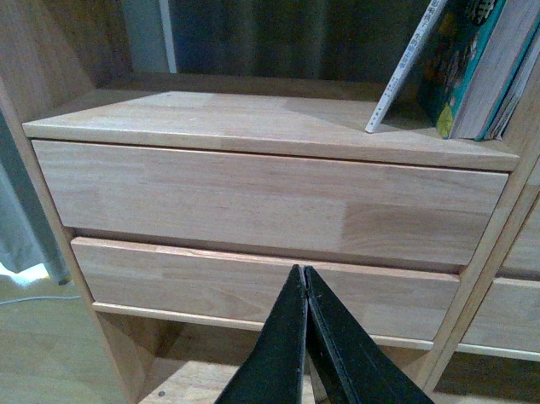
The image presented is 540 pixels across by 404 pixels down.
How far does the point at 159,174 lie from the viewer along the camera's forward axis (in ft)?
1.359

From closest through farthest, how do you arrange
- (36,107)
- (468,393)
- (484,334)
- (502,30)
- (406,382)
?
(406,382) → (502,30) → (36,107) → (484,334) → (468,393)

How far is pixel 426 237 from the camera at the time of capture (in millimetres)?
414

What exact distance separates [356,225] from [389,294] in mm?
130

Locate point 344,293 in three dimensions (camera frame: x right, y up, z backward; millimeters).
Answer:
(105, -130, -480)

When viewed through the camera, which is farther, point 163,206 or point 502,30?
point 163,206

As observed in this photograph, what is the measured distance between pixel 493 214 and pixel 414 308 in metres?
0.177

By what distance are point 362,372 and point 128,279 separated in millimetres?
531

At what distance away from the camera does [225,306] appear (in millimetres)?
531

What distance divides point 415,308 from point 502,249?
141 millimetres

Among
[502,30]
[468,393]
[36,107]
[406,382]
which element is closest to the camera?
[406,382]

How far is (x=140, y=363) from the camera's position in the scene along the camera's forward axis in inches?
30.51

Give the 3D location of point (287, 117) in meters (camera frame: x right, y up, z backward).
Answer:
(0.023, 0.109, -0.440)

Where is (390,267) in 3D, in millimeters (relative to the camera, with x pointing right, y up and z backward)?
(164, -89, -463)

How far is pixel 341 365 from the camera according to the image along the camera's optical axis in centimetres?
6.4

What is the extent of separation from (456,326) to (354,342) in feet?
1.710

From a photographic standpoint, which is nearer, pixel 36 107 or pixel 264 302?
pixel 36 107

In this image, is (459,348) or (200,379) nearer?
(459,348)

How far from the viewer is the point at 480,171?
36.3 cm

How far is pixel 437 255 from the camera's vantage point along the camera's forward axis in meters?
0.428

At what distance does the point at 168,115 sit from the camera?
0.441 m

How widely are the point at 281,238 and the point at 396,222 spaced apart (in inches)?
5.63

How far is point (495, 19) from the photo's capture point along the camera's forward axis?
1.026 feet
